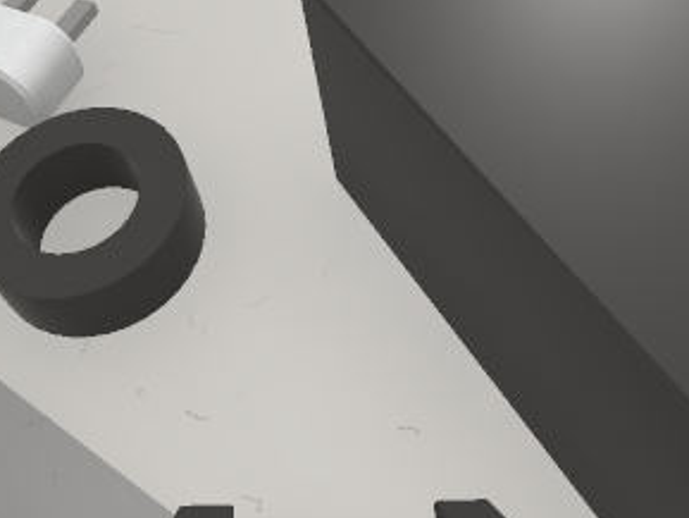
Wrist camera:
Operator: When you look at this picture and think about how far things are from the camera, which would you say is nearer, the plug at [8, 56] or the spot at [487, 94]?
Robot: The spot at [487, 94].
Operator: When you look at this picture and think about how far things are from the camera, which would you say is nearer, the spot at [3, 466] or the spot at [5, 22]?
Robot: The spot at [3, 466].
Operator: When you look at this picture and think about how far things are from the camera, which would you say is nearer, the spot at [432, 99] or the spot at [230, 120]?
Robot: The spot at [432, 99].
Operator: What distance is the spot at [110, 48] from the camera at?
Robot: Roughly 265 mm.
Operator: Please report the distance between the lens and the spot at [70, 79].
Robot: Roughly 247 mm.
Operator: How far is the plug at [8, 56] located from the spot at [110, 48]?
Robot: Roughly 39 mm.
